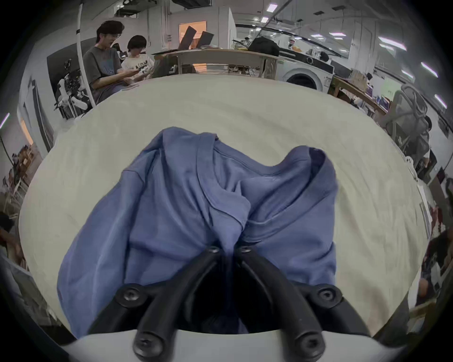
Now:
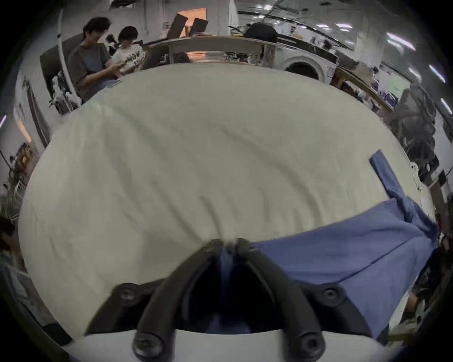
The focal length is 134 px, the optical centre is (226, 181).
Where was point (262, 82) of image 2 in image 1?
[274, 92]
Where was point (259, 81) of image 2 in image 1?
[272, 91]
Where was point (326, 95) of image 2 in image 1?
[326, 103]
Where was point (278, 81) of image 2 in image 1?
[286, 91]
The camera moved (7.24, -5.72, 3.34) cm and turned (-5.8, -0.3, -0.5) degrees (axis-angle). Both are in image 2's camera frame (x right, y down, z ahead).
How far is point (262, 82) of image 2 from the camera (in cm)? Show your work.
Match in image 1: (274, 92)
Lens distortion: too large to triangulate
Depth by eye ≈ 33.3 cm
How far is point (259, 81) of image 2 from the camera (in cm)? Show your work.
Match in image 1: (272, 91)
Lens distortion: too large to triangulate
Depth by eye ≈ 33.9 cm
